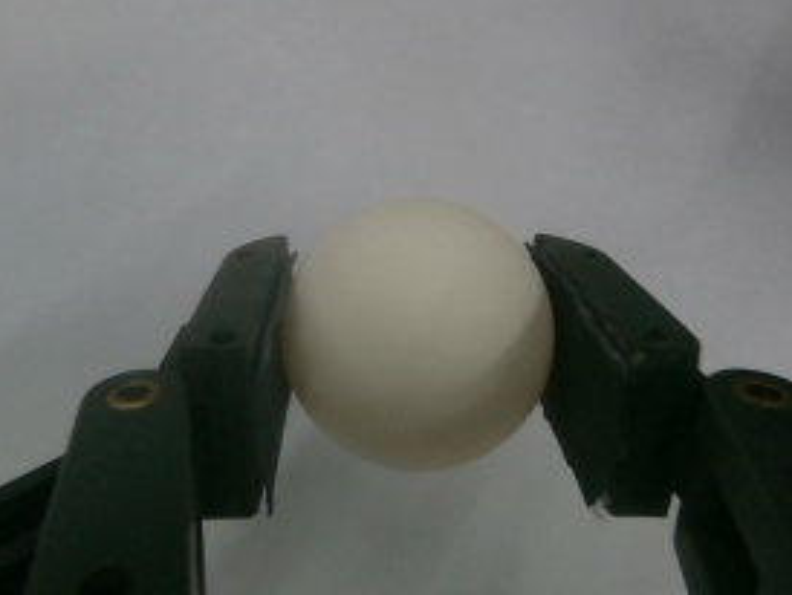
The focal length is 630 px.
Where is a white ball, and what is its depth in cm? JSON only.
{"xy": [420, 319], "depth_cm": 7.0}
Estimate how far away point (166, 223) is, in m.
0.161
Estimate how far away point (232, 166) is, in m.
0.175
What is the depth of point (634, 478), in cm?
6.5
